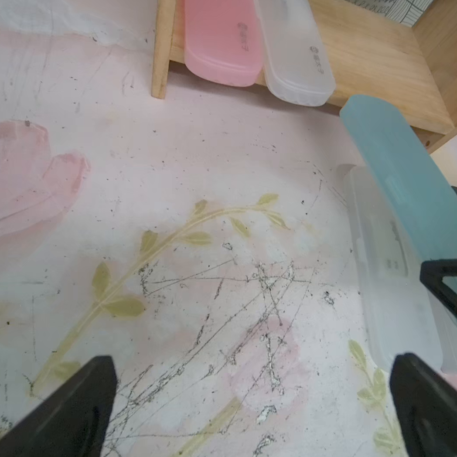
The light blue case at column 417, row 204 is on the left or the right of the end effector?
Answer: Right, as far as I can tell.
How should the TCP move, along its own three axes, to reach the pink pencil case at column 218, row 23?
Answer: Go 3.3 centimetres left, 10.6 centimetres up and 26.1 centimetres forward.
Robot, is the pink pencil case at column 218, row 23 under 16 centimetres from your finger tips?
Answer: no
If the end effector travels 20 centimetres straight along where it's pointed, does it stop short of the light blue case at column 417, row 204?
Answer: no
